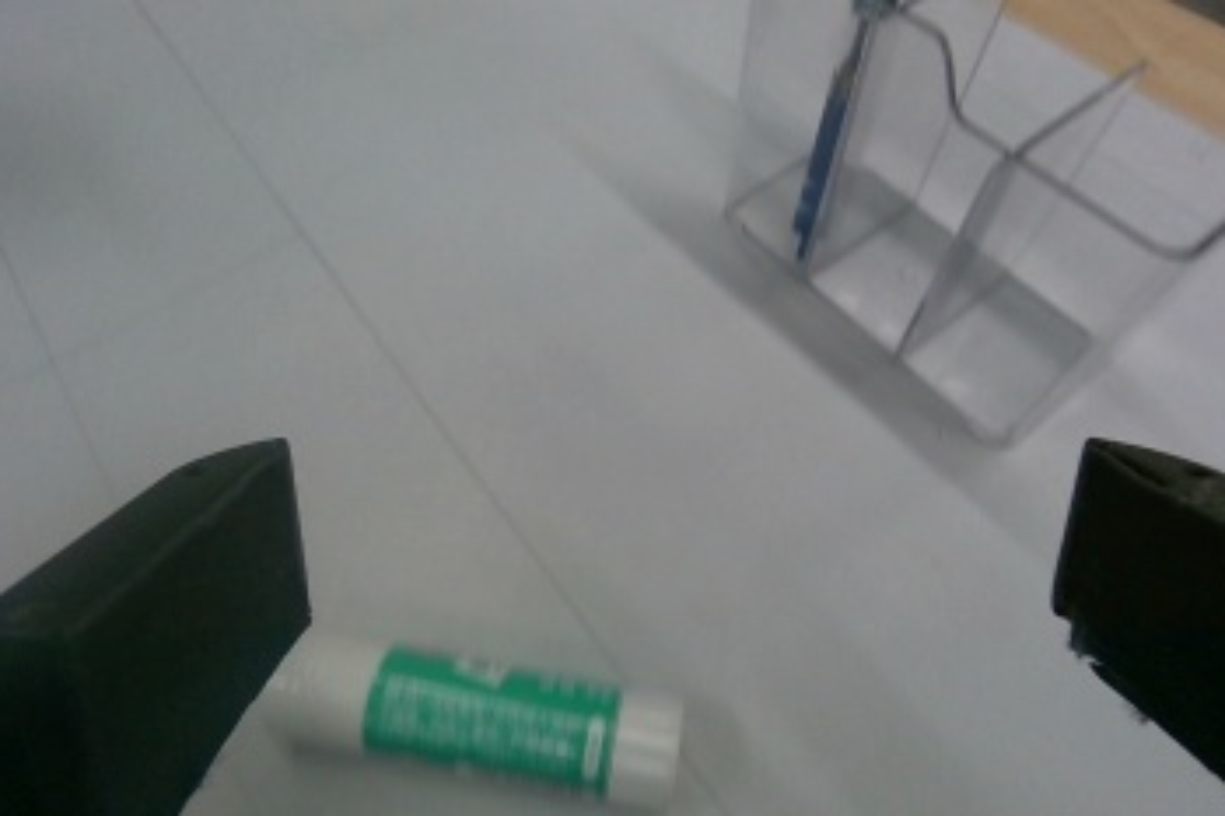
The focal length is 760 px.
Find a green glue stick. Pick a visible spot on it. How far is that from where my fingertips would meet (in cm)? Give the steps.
Where the fingertips would meet: at (667, 478), depth: about 11.2 cm
Green glue stick: at (453, 709), depth: about 17.0 cm
Forward = object depth - fingertip depth = 17.0 - 11.2 = 5.8 cm
Right of the fingertips: about -4.3 cm
Down from the fingertips: about 5.6 cm
Total distance = sqrt(forward^2 + right^2 + down^2) = sqrt(5.8^2 + (-4.3)^2 + 5.6^2) = 9.1 cm
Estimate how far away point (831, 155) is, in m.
0.21
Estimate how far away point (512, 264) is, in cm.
26.6
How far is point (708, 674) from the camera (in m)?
0.20
